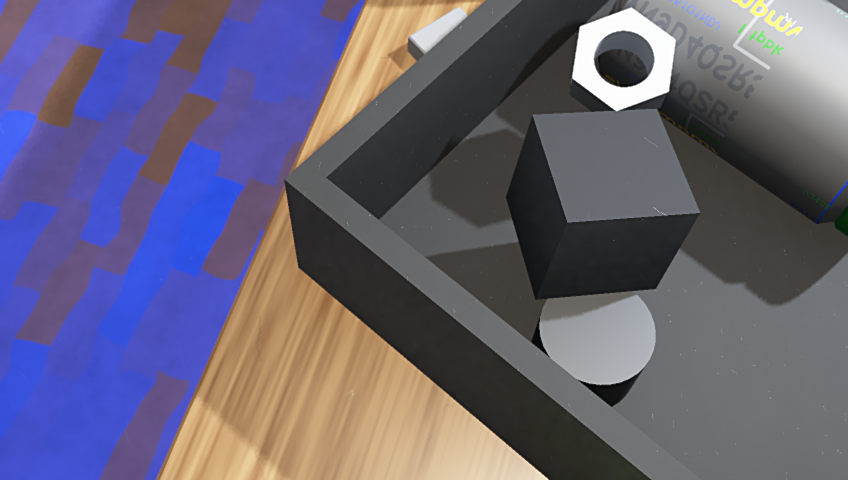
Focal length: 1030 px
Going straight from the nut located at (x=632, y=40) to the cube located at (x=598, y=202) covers 4 inches.
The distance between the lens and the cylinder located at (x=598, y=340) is 16 inches.
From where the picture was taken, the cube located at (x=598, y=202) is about 15 inches away.
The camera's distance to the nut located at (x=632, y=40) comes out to 17 inches.
